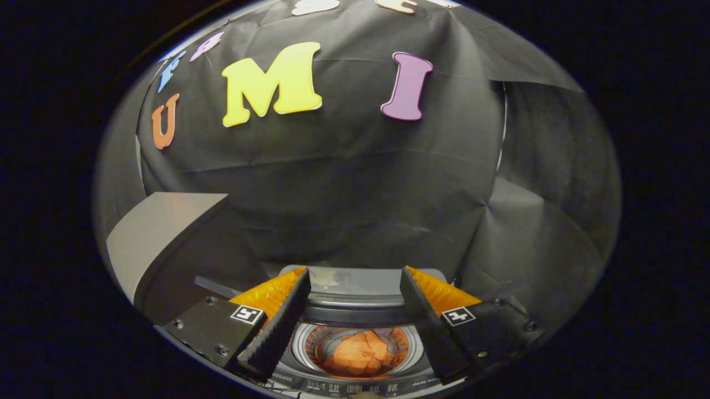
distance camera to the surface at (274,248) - 79.7 centimetres
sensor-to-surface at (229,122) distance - 42.5 centimetres
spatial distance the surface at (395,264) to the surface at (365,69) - 95.8 centimetres
